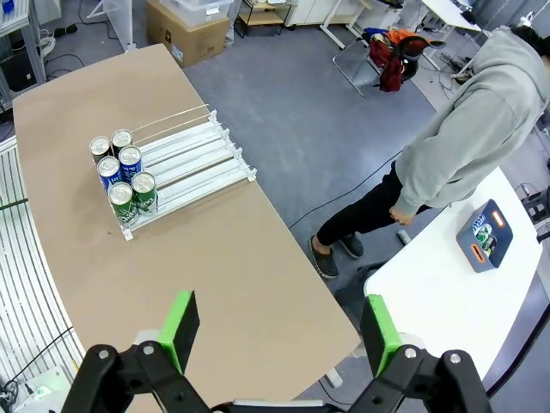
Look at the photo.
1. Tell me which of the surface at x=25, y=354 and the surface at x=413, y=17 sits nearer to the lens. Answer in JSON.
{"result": "surface at x=25, y=354"}
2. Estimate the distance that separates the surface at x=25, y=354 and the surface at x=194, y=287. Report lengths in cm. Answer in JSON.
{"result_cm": 55.7}
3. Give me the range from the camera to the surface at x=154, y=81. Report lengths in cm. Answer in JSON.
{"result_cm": 89.4}
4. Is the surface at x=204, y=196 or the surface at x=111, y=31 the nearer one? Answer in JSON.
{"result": "surface at x=204, y=196"}
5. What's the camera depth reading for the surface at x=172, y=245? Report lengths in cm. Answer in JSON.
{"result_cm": 71.4}
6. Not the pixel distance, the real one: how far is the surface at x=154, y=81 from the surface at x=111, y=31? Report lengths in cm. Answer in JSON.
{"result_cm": 191.6}
